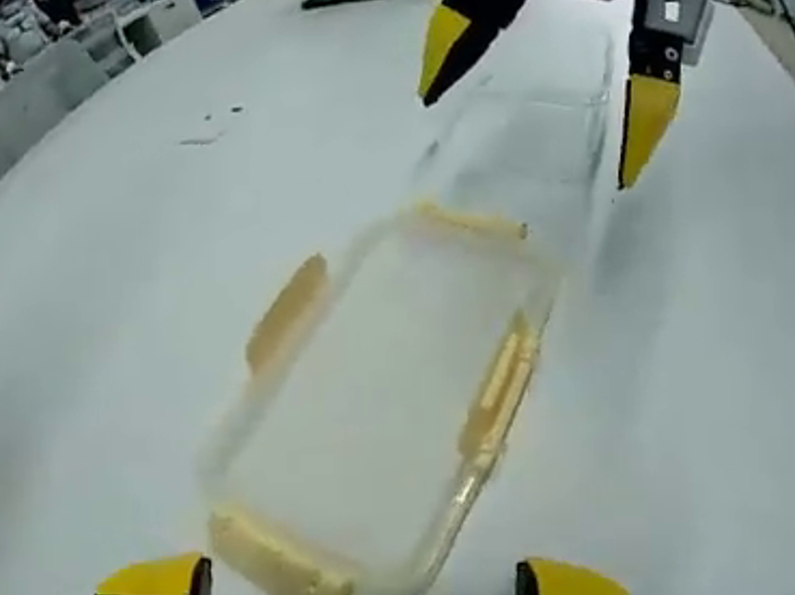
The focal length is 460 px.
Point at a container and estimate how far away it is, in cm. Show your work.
Position in the image: (352, 460)
Edge pixels: (248, 355), (498, 456)
Size in the image = sqrt((498 - 248)^2 + (456 - 355)^2) = 270 px
True size: about 10.9 cm
Depth = focal length * true size / size in the image = 460 * 10.9 / 270 = 18.6 cm
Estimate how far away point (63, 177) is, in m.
0.46
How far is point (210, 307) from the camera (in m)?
0.25
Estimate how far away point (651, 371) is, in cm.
16.9
